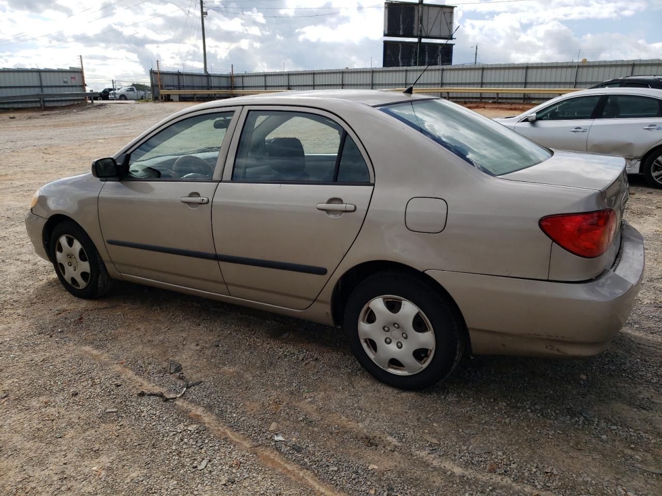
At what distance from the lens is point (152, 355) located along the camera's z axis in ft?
12.1

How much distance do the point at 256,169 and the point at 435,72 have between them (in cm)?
3360

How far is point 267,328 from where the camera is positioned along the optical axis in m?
4.04

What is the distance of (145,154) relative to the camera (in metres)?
4.12

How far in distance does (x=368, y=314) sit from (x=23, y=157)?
13.8 metres

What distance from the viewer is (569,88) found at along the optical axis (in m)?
29.5

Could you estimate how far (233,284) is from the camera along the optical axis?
3656 mm

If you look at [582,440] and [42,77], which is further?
[42,77]

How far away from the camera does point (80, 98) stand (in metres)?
35.8

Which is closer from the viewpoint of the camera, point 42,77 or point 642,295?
point 642,295

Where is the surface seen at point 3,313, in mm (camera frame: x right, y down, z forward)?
(-2621, 528, 4406)

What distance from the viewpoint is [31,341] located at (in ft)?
12.8

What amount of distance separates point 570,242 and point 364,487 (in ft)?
4.74

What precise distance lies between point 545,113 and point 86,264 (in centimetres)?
787

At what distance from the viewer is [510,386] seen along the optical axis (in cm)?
318

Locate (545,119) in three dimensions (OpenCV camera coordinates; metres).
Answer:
(3.67, -2.20, 9.39)

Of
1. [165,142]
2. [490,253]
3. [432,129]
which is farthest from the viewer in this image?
[165,142]

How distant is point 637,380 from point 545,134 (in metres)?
6.84

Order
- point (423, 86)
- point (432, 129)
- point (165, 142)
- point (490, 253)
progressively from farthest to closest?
point (423, 86), point (165, 142), point (432, 129), point (490, 253)

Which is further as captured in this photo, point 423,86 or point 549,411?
point 423,86

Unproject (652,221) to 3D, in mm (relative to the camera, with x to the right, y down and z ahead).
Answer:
(3977, -330, 6805)

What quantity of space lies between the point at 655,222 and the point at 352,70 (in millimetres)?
34233

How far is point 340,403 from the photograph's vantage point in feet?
10.1
